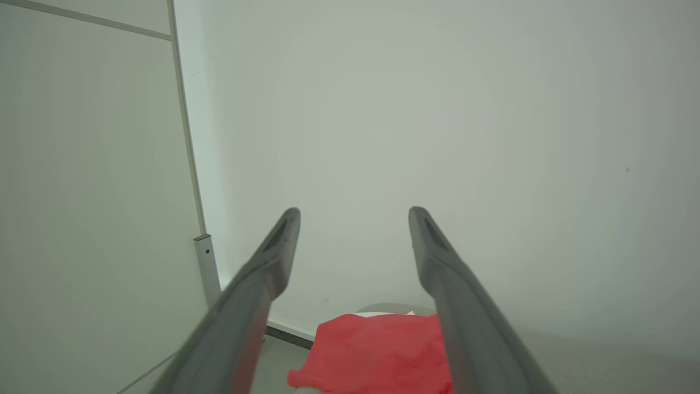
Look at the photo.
3D distance between the grey metal frame post near 205,268 and the garment near 377,353: 67.1 centimeters
distant one of the point at 591,241, the grey metal frame post near 205,268: the grey metal frame post near 205,268
the garment near 377,353 distance to camera: 30.9 centimeters
distance camera to the point at 486,229: 53.8 centimeters
